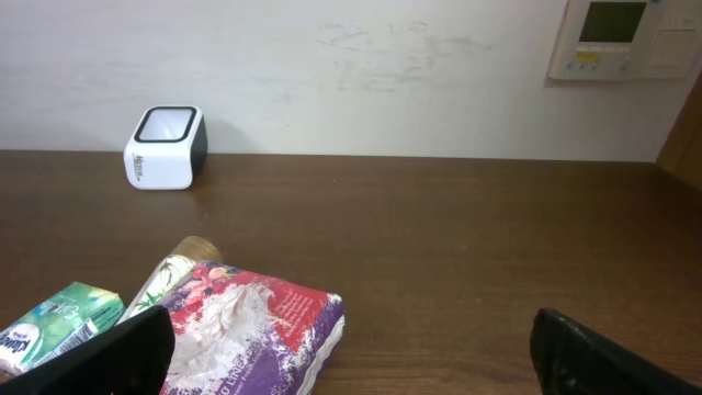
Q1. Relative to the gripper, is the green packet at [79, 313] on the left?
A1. yes

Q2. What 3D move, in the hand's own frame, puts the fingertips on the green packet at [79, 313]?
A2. left by 20.7 cm, then down by 12.3 cm, then forward by 13.6 cm

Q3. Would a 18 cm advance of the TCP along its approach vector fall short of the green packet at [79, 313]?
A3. no

